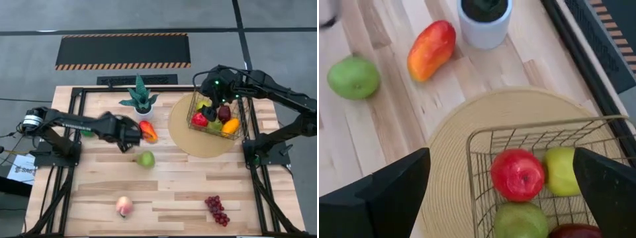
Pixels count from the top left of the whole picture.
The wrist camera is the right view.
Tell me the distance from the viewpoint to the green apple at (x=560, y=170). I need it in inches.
Around 12.3 in.
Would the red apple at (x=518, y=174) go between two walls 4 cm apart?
No.
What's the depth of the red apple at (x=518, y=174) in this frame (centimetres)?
Around 30.7 cm.
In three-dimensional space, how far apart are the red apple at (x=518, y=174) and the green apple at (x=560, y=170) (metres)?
Around 0.063 m.
